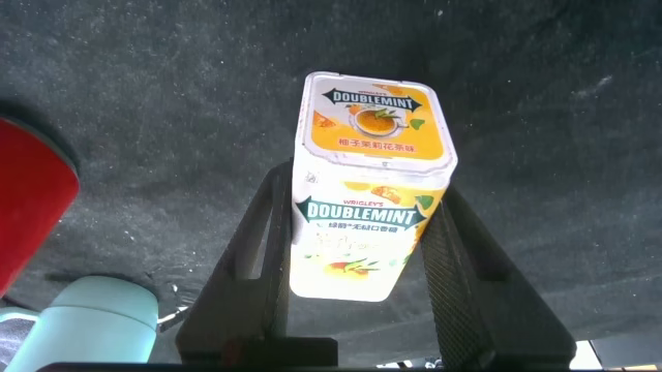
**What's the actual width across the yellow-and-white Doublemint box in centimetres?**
5

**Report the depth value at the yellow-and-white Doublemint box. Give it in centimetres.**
10

